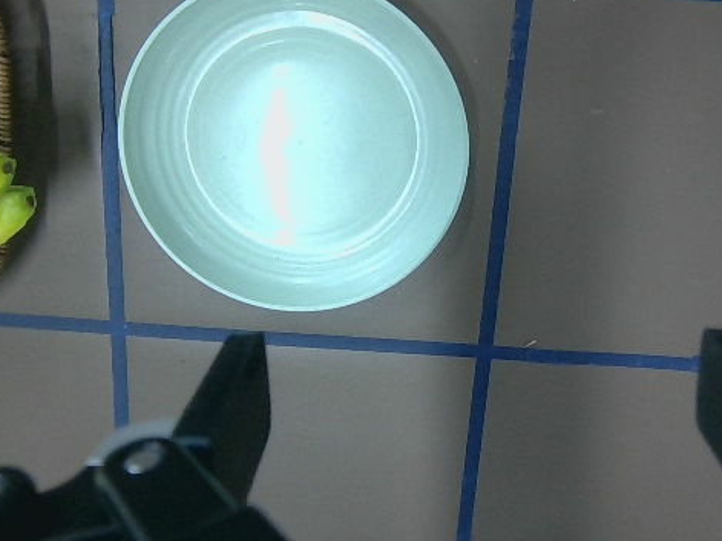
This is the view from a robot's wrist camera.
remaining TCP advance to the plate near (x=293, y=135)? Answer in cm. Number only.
27

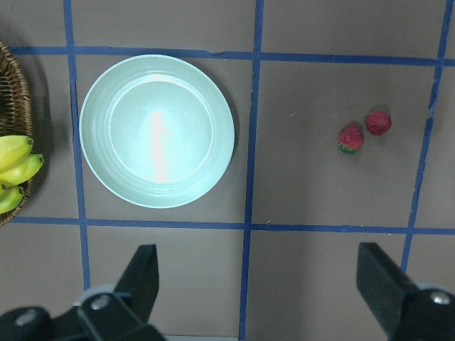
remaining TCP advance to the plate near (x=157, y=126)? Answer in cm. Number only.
29

